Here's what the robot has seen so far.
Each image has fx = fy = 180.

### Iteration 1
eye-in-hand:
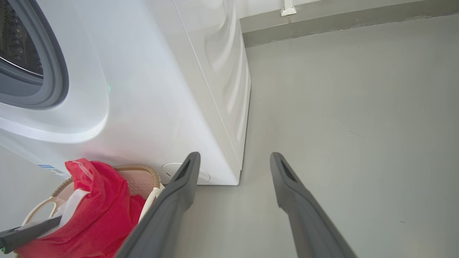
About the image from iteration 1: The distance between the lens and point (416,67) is 498mm.

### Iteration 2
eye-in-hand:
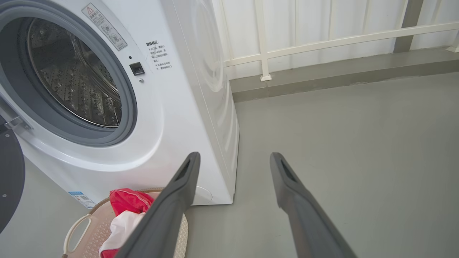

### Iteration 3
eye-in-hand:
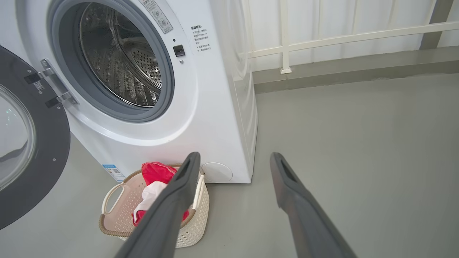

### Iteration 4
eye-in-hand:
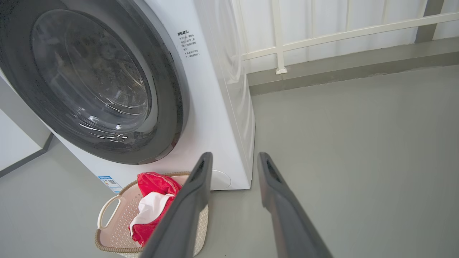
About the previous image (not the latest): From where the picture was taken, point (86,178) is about 843mm away.
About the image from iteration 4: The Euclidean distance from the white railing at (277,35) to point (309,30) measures 215mm.
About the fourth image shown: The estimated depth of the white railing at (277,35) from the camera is 1032mm.
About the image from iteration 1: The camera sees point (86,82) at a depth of 237mm.
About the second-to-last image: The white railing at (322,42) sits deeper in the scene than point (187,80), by 641mm.
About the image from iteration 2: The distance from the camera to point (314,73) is 1072mm.
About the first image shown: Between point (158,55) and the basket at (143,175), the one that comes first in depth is point (158,55).
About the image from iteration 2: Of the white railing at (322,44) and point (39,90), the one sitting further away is the white railing at (322,44).
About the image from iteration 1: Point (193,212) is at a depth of 399mm.
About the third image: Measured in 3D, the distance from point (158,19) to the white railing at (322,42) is 1049mm.
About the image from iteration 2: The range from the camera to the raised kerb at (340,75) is 985mm.
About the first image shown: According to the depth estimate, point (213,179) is 375mm from the camera.
